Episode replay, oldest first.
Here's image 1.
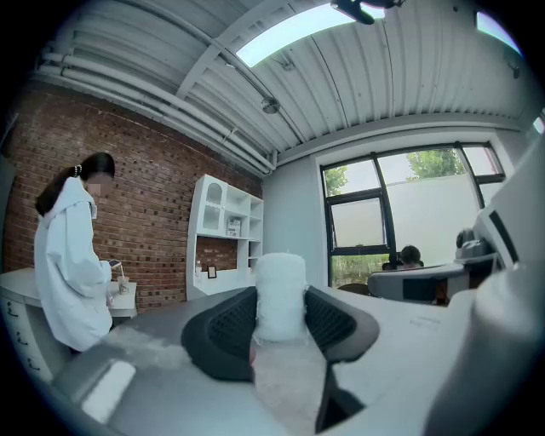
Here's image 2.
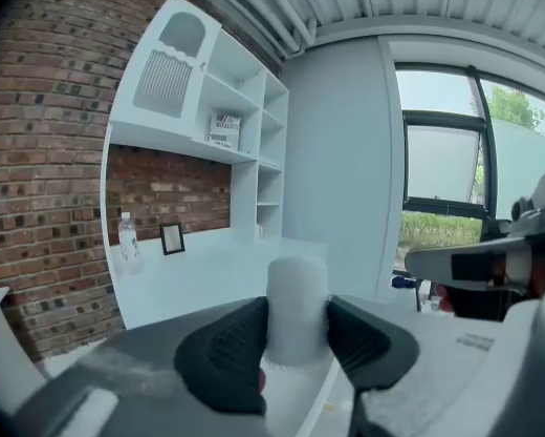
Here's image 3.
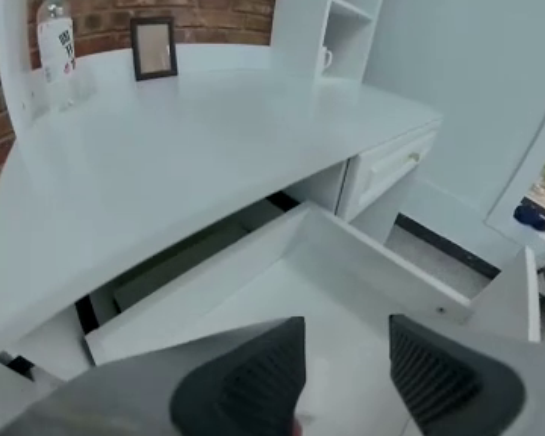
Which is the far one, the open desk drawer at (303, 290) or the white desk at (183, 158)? open desk drawer
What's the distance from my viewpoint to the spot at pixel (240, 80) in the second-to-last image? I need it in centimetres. 88
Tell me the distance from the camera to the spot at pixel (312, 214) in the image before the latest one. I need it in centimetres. 128
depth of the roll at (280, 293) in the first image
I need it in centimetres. 10
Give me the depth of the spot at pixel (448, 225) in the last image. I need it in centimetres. 97
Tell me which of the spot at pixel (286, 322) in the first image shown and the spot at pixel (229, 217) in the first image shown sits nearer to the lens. spot at pixel (286, 322) in the first image shown
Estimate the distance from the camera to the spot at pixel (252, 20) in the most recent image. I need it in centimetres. 65
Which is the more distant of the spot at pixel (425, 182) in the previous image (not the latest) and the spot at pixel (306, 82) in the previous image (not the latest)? spot at pixel (306, 82) in the previous image (not the latest)
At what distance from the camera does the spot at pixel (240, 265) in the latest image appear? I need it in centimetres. 31
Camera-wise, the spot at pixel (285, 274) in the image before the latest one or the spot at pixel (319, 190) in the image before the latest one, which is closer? spot at pixel (285, 274) in the image before the latest one
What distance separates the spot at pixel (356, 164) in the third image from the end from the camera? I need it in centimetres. 183
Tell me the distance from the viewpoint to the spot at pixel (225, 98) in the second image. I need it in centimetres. 71
